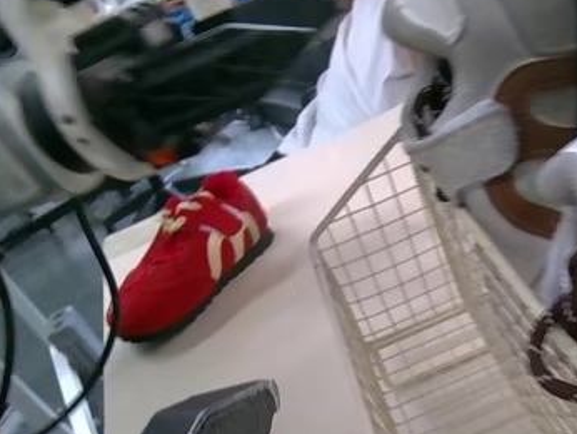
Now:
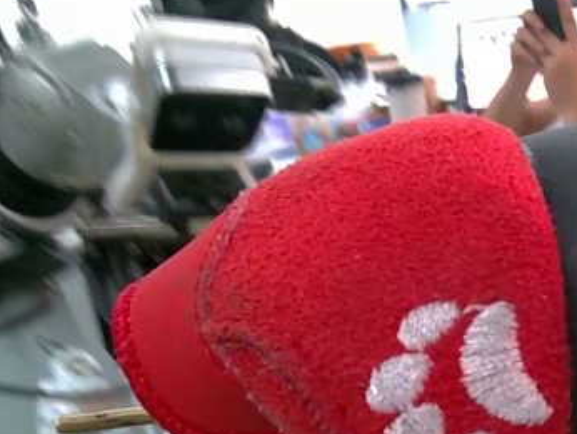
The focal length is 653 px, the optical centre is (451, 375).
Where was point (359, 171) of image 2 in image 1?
moved
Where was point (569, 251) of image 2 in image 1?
moved
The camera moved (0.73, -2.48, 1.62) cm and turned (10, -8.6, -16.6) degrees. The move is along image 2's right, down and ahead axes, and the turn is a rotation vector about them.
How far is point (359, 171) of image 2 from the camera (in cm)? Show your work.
Match in image 1: it moved, so can't triangulate
Estimated depth: about 6.1 cm
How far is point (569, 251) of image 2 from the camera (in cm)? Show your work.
Match in image 1: it moved, so can't triangulate
Estimated depth: about 6.2 cm
